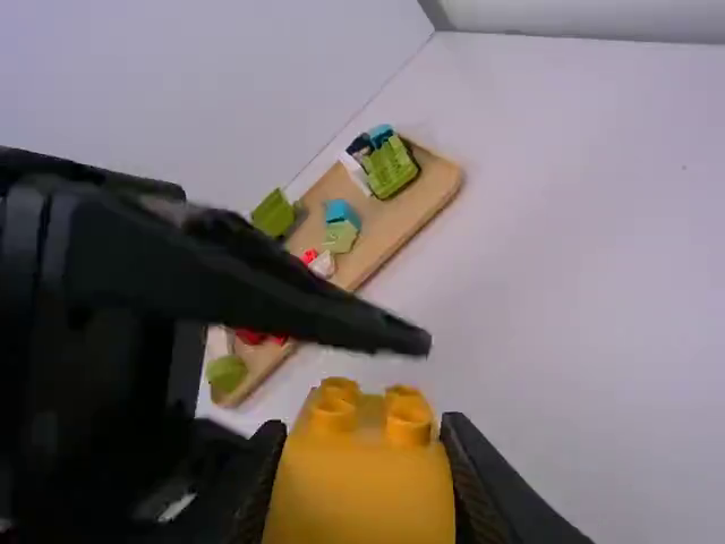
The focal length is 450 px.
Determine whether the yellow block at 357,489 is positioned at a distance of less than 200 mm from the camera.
yes
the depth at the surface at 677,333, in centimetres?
24.9 cm
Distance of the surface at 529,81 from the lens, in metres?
0.487 m
